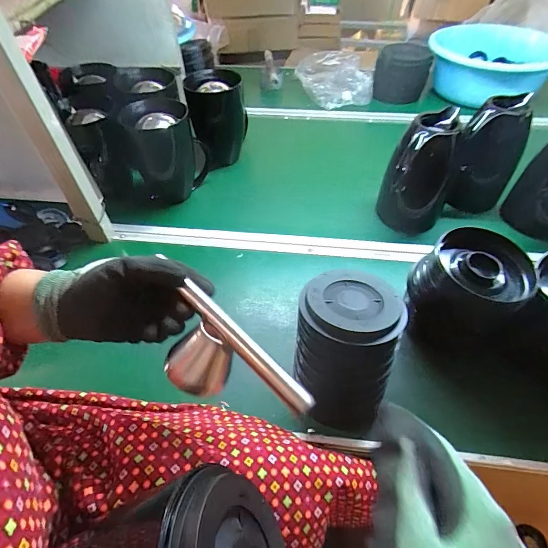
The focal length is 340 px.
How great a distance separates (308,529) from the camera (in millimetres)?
306

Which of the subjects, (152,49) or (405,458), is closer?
(405,458)

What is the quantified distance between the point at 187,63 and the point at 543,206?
101.4 cm

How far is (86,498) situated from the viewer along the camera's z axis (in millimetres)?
291

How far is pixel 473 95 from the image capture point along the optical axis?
105.9 cm

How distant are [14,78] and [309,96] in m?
0.834

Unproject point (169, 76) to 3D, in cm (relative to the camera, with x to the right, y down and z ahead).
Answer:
(-23.3, -44.1, 76.9)

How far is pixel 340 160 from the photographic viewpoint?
0.896 meters

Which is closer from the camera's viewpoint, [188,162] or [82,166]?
[82,166]

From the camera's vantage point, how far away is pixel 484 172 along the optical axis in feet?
2.316

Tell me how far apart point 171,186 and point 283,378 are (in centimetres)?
60.0

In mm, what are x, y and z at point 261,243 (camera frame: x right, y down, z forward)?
(-25, -61, 686)

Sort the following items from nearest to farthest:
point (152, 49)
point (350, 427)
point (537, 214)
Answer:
point (350, 427) < point (537, 214) < point (152, 49)

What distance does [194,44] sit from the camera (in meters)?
0.997

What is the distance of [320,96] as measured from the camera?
3.536 ft

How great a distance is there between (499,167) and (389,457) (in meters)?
0.722

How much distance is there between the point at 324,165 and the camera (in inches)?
34.44

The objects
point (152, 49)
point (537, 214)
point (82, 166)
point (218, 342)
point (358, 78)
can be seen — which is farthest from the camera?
point (358, 78)

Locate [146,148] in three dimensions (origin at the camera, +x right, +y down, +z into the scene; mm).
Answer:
(-256, -251, 690)

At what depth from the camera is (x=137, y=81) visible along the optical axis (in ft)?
2.616

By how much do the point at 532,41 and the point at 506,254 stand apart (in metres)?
1.178

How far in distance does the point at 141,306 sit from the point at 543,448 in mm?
603
